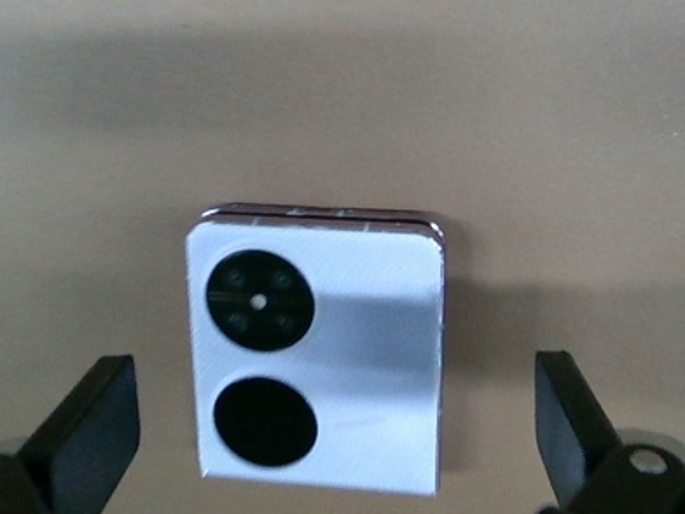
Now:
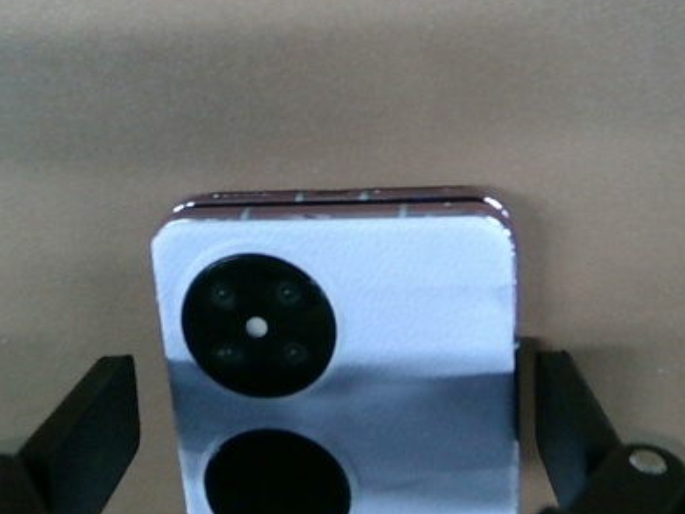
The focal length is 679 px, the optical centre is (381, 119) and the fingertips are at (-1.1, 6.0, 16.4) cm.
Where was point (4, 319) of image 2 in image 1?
[57, 260]
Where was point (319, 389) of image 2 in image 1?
[299, 351]
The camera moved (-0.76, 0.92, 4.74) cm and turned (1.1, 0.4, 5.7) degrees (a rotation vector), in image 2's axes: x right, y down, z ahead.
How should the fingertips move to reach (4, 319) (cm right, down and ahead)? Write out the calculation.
In image 1: (57, 260)
Lens distortion: small
Corrected for the turn = (57, 260) rotated by (-1.1, -0.4, -5.7) degrees = (66, 306)
Shift in x = 66 - 4 = 62 px
Pixels from centre = 66 - 381 = -315 px
Depth = (focal length * move right - pixels from centre * move ahead) / shift = (679 * (-0.76) - (-315) * 4.74) / 62 = (-516.04 - (-1493.1)) / 62 = 977.06 / 62 = 15.8 cm
Right of the camera = (x - centre x) * depth / focal length = (4 - 381) * 15.8 / 679 = -8.8 cm
Down from the camera = (y - centre y) * depth / focal length = (319 - 119) * 15.8 / 679 = 4.7 cm
Offset = (right, down, depth) - fingertips = (-8.8, 4.7, 15.8) - (-1.1, 6.0, 16.4) = (-7.7, -1.3, -0.6) cm
Between the fingers? no
